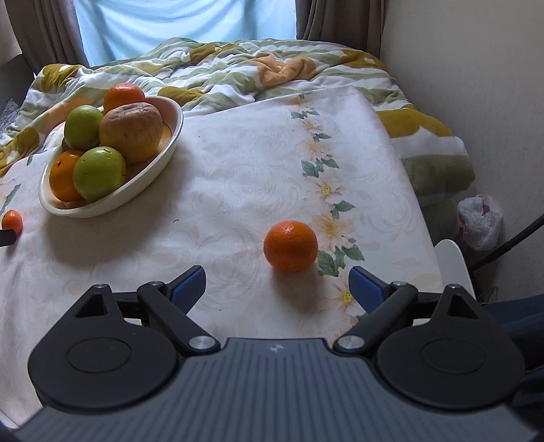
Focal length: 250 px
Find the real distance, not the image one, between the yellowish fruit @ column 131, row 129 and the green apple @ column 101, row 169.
4.9 centimetres or so.

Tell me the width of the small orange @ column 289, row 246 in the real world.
3.6 centimetres, roughly.

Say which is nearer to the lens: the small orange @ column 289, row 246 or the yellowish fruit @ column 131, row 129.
The small orange is the nearer one.

